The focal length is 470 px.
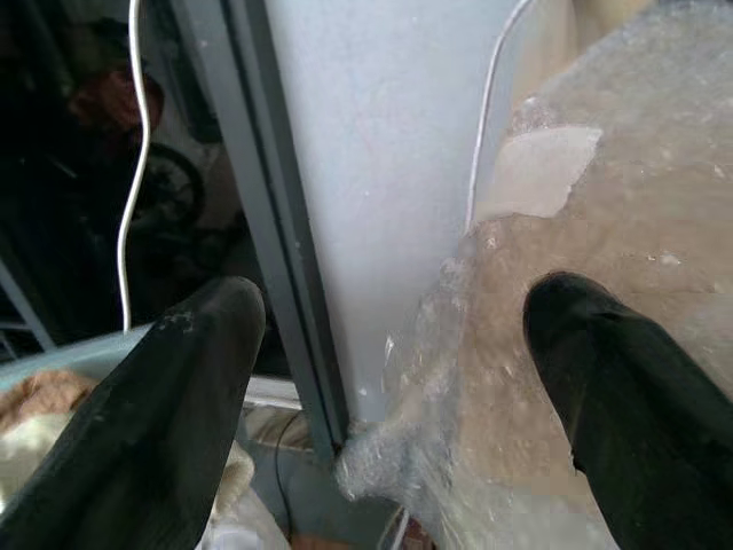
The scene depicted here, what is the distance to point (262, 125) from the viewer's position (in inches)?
23.43

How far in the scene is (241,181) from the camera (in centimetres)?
63.7

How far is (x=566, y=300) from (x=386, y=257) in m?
0.627

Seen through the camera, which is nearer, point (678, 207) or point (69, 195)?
point (678, 207)

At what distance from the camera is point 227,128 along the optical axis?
1.953 ft

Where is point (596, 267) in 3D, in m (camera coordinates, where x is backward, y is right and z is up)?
(-0.110, 0.055, 0.001)

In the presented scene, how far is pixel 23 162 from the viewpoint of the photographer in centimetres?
89.7

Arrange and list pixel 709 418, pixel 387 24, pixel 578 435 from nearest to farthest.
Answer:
pixel 709 418 < pixel 578 435 < pixel 387 24

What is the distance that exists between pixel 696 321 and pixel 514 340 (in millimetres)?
39

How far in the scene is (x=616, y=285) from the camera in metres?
0.106

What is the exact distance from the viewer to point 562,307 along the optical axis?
87mm

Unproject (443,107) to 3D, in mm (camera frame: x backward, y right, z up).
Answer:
(-570, 90, 203)

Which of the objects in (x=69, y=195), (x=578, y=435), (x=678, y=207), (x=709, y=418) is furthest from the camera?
(x=69, y=195)

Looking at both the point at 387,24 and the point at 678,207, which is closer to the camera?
the point at 678,207

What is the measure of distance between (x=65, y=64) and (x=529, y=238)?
39.55 inches

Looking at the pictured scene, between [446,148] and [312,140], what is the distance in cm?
18.7

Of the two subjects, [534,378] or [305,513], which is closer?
[534,378]

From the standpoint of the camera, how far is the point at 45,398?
0.305 meters

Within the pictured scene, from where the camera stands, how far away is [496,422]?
0.118 m

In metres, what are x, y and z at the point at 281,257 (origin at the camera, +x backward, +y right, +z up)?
(-0.692, -0.136, 0.019)

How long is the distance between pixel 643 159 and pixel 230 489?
282 mm

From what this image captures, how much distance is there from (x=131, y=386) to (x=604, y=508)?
75mm

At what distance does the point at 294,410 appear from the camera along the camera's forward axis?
1015 millimetres
